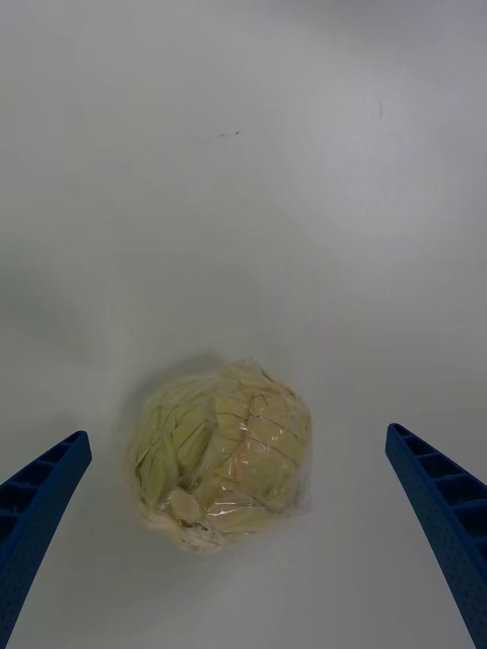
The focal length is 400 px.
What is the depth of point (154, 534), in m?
0.164
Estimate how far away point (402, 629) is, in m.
0.181
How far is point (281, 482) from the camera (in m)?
0.128
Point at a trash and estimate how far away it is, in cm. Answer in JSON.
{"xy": [219, 458], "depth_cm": 12.0}
